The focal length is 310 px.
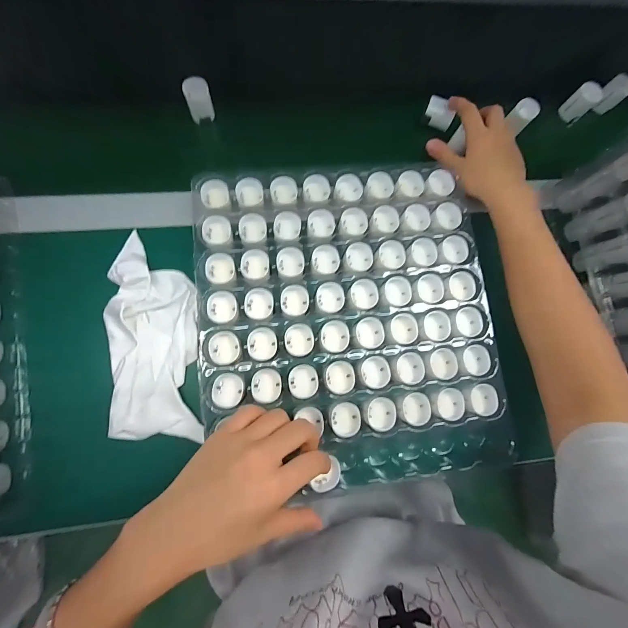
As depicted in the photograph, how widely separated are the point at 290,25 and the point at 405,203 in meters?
0.472

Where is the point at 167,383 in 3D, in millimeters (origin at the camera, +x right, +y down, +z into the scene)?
(-148, 70, 313)

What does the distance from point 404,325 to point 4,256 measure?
1.389 ft

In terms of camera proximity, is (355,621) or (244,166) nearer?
(355,621)

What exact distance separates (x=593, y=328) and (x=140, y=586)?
15.69 inches

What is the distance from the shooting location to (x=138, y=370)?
0.313 m

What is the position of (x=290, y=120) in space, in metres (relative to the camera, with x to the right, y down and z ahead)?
(-0.047, -0.394, 0.630)

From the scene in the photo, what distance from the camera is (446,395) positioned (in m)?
0.321

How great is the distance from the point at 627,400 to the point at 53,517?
0.531m

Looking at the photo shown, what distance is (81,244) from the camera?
0.355 meters

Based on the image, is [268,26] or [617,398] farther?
[268,26]

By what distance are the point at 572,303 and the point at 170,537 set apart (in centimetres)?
37.4

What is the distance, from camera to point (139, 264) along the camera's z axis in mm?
319

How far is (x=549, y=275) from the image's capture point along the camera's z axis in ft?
0.975

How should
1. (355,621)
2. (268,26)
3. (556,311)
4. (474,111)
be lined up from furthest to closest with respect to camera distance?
1. (268,26)
2. (474,111)
3. (556,311)
4. (355,621)

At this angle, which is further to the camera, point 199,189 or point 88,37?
point 88,37

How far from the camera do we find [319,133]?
2.088 ft

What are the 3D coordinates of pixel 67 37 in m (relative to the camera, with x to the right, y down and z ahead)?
(-0.348, -0.391, 0.438)

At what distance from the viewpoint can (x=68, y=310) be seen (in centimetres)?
34.4

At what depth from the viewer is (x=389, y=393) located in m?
0.300

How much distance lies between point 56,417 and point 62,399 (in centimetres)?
1.9

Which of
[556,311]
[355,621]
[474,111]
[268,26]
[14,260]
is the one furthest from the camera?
[268,26]

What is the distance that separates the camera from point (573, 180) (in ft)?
1.213
